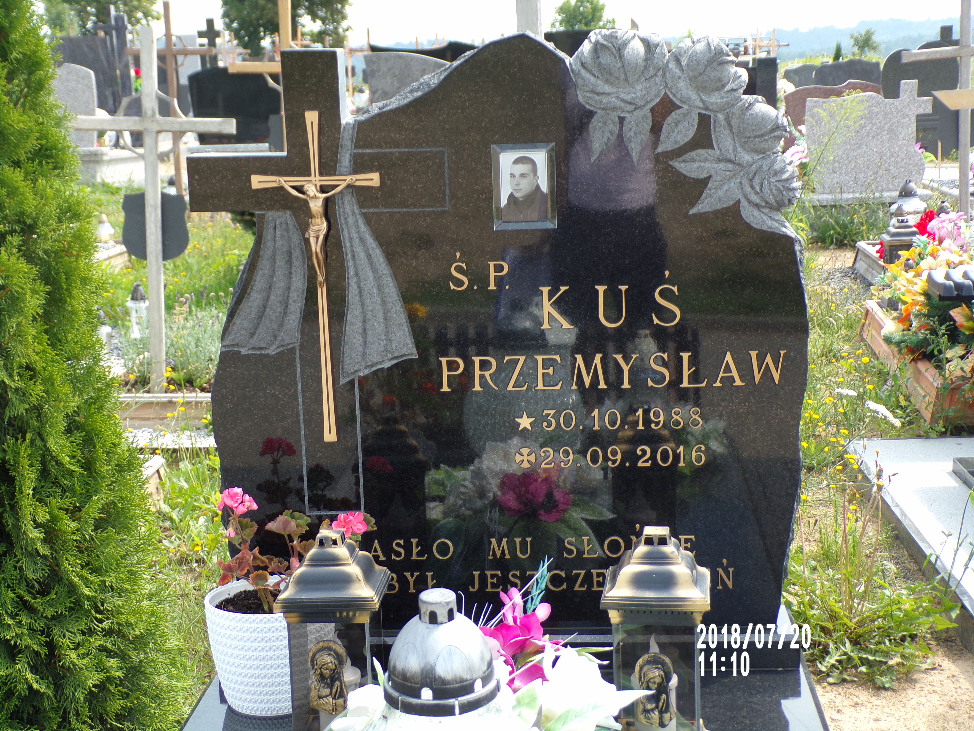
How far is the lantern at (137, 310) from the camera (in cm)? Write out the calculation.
Endpoints: (140, 283), (132, 338)
Physical size ≈ 22.5 cm
Size in the image = sqrt((140 - 132)^2 + (338 - 283)^2) = 56 px
Focal length ≈ 1580 px
Depth = focal length * physical size / size in the image = 1580 * 22.5 / 56 = 634.8 cm
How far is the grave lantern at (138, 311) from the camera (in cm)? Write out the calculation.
Endpoints: (140, 283), (131, 338)
Physical size ≈ 22.3 cm
Size in the image = sqrt((140 - 131)^2 + (338 - 283)^2) = 56 px
Depth = focal length * physical size / size in the image = 1580 * 22.3 / 56 = 629.2 cm
